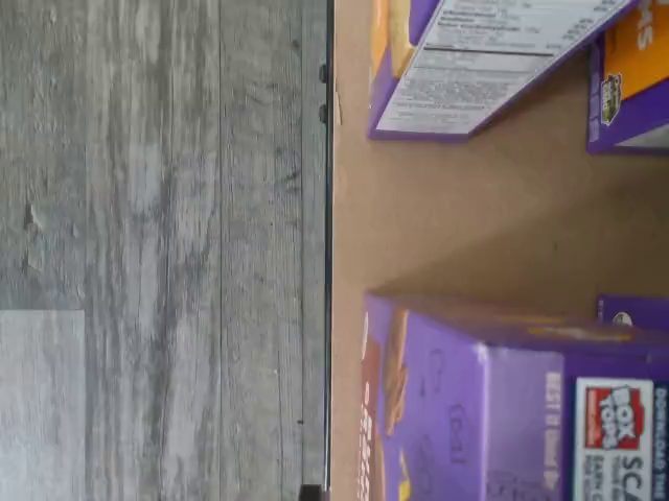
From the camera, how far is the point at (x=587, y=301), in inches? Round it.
12 inches or so.

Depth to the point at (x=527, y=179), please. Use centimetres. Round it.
The camera is 30 centimetres from the point at (x=527, y=179).

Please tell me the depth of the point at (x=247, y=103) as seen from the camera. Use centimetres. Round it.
Roughly 37 centimetres.

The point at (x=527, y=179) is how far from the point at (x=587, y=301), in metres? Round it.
Looks like 0.07 metres.

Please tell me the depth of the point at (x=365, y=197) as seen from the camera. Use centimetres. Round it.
30 centimetres or so.

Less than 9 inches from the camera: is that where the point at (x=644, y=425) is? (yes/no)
Yes

